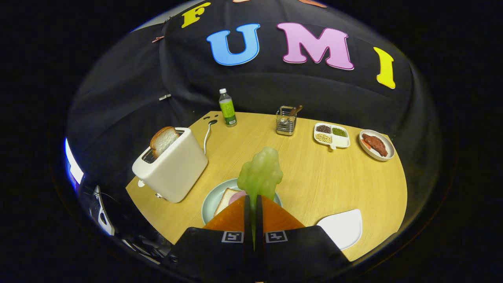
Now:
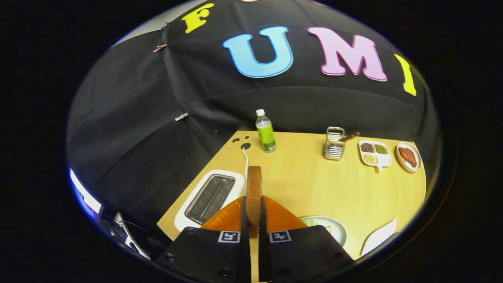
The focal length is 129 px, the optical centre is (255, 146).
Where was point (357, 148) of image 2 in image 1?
[312, 128]
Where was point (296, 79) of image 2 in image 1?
[262, 67]
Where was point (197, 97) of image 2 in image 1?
[180, 81]
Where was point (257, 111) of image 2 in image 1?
[221, 90]
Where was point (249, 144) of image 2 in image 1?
[216, 121]
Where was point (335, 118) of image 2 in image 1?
[294, 102]
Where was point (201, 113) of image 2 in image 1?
[182, 94]
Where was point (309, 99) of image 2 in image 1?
[271, 84]
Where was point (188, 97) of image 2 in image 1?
[173, 81]
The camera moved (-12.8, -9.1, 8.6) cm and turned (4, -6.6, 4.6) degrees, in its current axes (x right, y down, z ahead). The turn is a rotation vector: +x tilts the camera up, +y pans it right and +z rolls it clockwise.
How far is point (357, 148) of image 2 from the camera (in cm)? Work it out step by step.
In image 1: (312, 128)
Lens distortion: too large to triangulate
Estimated depth ≈ 44.3 cm
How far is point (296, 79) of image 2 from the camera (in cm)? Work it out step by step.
In image 1: (262, 67)
Lens distortion: too large to triangulate
Estimated depth ≈ 49.2 cm
